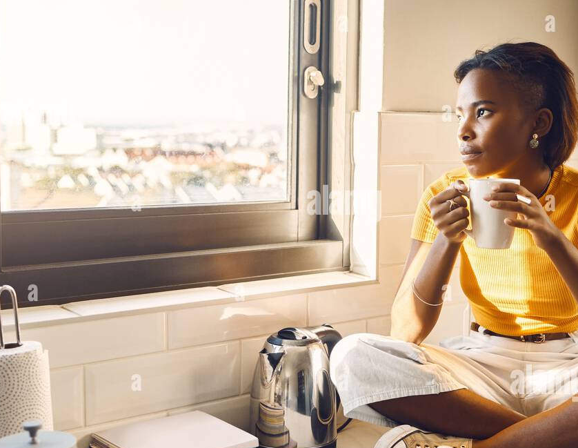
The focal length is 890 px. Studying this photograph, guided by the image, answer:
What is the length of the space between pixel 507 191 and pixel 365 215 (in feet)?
1.85

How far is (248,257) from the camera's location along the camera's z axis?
76.9 inches

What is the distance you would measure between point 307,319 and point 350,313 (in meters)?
0.12

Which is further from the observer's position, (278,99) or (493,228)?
(278,99)

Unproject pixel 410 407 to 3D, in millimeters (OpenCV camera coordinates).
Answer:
(225, 340, 1636)

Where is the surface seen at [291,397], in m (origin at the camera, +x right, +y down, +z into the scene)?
(0.00, 0.33, 1.71)

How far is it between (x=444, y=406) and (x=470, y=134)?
1.73 ft

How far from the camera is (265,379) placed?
5.66ft

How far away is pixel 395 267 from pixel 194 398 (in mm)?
571

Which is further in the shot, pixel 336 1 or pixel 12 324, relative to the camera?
pixel 336 1

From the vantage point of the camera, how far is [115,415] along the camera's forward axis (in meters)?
1.69

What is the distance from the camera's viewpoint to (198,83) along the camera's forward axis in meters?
1.91

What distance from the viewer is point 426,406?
163 cm

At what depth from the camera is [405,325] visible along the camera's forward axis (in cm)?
185

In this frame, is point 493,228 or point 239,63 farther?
point 239,63

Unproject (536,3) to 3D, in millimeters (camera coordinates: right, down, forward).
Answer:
(652, -579, 2320)

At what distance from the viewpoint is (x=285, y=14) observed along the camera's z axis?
2.03m

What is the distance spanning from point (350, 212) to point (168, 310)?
0.55 meters

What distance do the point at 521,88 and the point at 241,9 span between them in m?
0.63

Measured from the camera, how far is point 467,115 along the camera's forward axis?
1754 millimetres

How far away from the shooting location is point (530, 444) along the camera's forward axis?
159 cm
